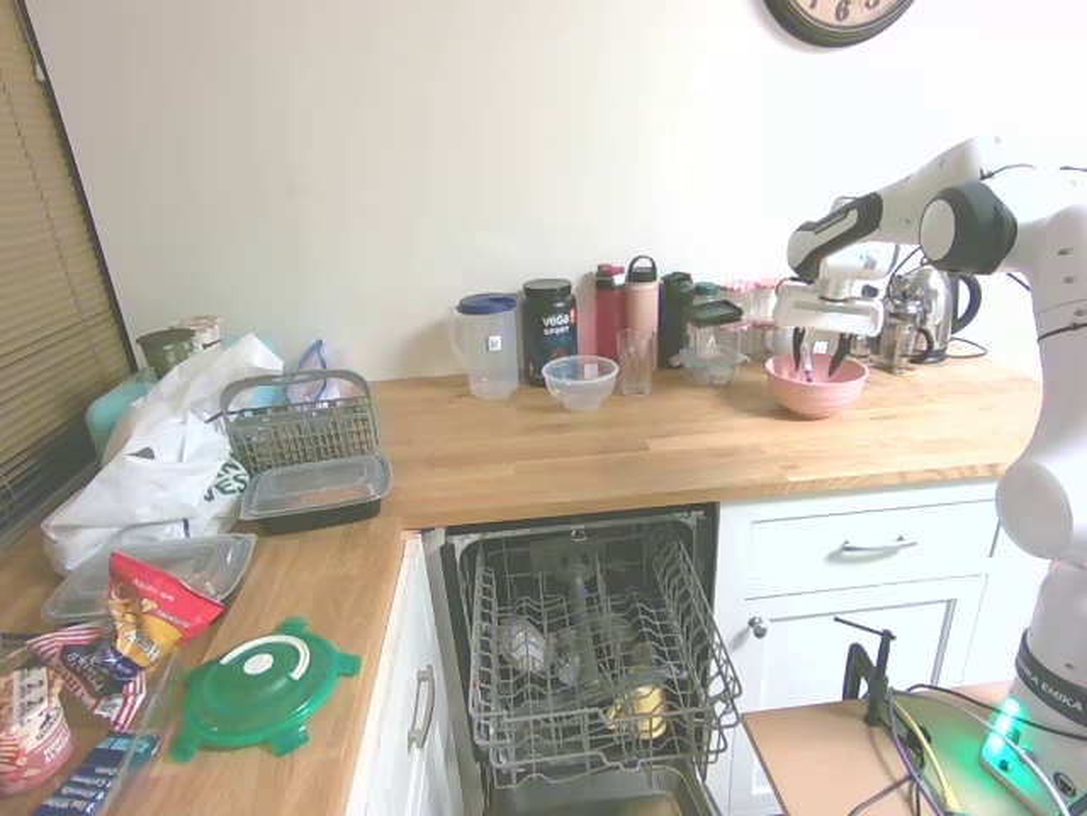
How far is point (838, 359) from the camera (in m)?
1.329
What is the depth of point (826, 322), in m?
1.294
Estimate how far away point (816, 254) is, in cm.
109.4
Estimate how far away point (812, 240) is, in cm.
110.0
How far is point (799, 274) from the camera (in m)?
1.152
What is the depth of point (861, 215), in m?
0.977
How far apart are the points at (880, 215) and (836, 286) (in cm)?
29.4
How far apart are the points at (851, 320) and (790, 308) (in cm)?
11.4
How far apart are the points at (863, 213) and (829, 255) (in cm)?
11.3
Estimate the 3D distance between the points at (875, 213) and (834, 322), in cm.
36.4
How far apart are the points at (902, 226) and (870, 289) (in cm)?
31.4
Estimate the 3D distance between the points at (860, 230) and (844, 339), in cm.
36.8
